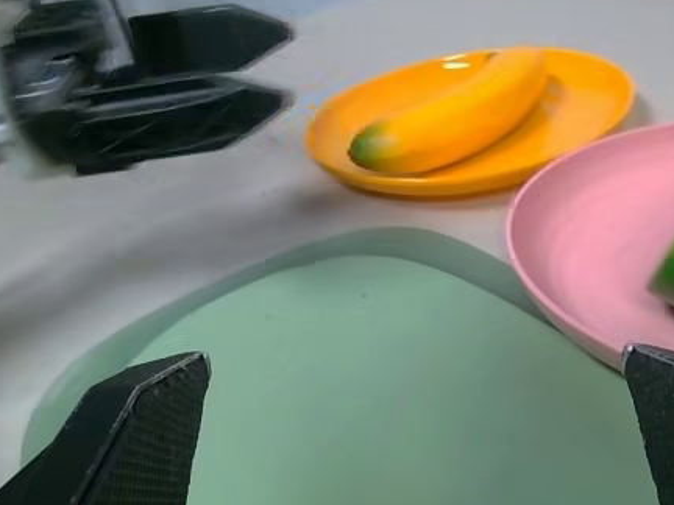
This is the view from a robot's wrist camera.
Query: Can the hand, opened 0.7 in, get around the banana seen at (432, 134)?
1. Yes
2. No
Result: 2.
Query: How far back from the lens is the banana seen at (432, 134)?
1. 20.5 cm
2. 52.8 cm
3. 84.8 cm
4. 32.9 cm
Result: 4.
